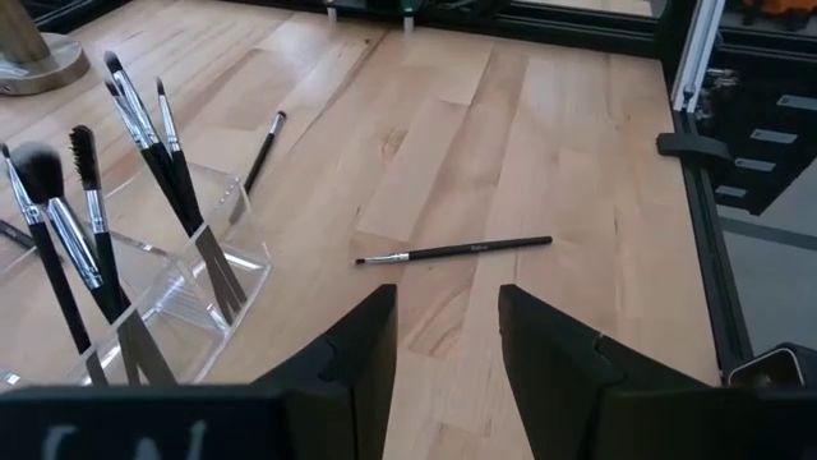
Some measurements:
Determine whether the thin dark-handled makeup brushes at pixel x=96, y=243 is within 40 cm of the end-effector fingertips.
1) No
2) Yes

2

